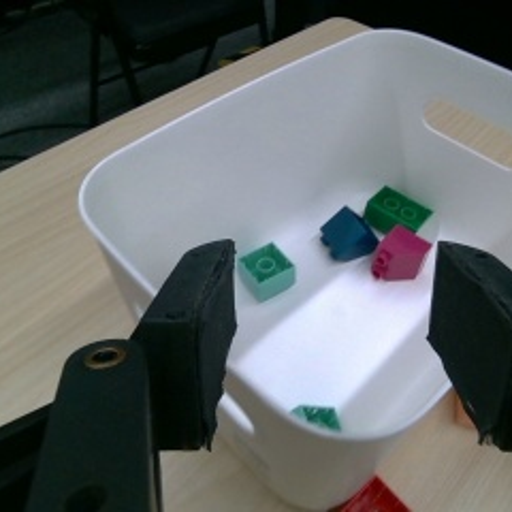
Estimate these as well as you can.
**Question:** Set the gripper width for the dark blue block: how wide is it? Report lengths in cm.
**Answer:** 3.9 cm

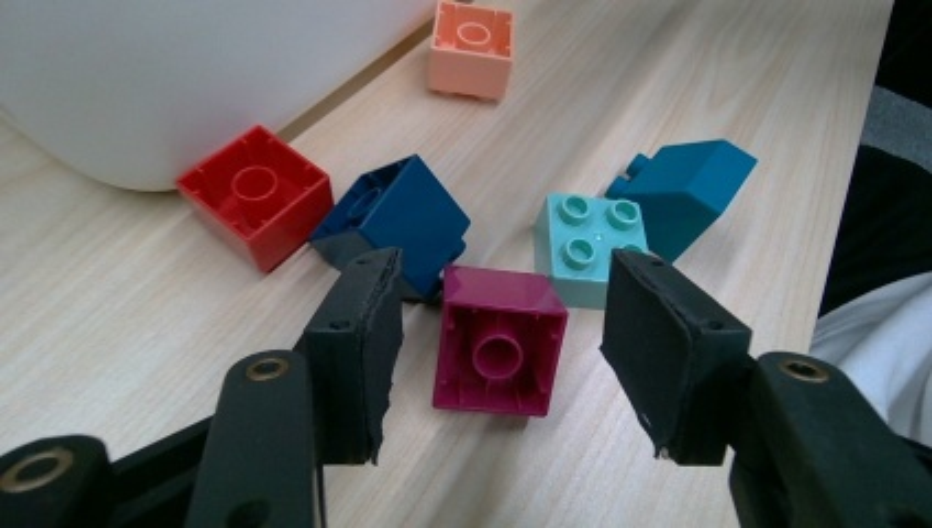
**Question:** Set the gripper width for the magenta brick located at (502, 328): how wide is it? Report lengths in cm.
**Answer:** 2.7 cm

